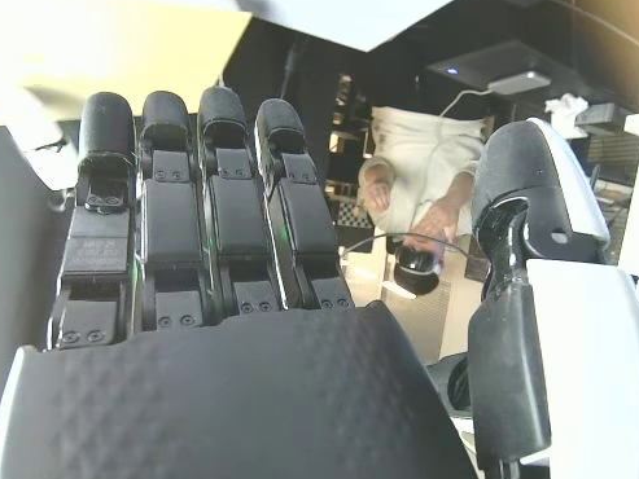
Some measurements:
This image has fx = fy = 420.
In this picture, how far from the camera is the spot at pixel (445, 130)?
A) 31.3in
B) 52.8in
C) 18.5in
B
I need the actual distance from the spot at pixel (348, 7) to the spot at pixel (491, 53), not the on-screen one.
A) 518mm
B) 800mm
A
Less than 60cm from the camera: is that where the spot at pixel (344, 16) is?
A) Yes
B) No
A
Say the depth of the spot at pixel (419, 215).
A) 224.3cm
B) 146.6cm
B
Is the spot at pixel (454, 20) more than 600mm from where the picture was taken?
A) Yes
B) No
A
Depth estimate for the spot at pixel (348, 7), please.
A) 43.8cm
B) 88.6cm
A
